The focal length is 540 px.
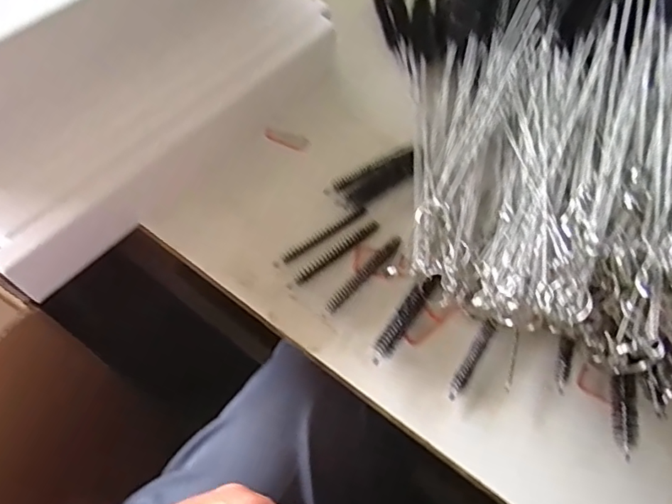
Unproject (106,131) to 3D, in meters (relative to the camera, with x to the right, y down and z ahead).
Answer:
(-0.165, -0.087, 0.387)

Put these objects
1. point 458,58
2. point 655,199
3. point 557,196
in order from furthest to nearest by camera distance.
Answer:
point 458,58
point 557,196
point 655,199

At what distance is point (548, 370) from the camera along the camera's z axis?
36.4 centimetres

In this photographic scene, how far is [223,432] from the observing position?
15.83 inches

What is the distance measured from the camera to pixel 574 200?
34.7 cm

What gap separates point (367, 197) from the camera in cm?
42.6

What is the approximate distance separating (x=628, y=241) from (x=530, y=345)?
94mm

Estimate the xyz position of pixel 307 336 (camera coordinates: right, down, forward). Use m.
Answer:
(-0.020, 0.060, 0.379)

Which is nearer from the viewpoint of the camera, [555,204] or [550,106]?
[555,204]

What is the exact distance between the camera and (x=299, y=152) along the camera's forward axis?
0.45 meters

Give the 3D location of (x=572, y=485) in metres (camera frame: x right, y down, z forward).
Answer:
(0.147, 0.145, 0.334)

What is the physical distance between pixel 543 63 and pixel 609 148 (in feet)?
0.30

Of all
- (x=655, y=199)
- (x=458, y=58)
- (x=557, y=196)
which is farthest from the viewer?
(x=458, y=58)

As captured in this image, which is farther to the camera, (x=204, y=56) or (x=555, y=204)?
(x=204, y=56)

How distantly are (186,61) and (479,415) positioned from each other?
1.090 ft

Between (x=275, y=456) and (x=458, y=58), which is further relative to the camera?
(x=458, y=58)

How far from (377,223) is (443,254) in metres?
0.06

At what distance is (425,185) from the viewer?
409 millimetres

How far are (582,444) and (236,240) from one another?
0.28m

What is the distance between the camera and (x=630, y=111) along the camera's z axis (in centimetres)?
35.4

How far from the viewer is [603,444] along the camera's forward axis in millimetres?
339

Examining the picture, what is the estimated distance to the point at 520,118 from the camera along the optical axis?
396 millimetres

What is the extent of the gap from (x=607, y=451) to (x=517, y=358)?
0.08 m
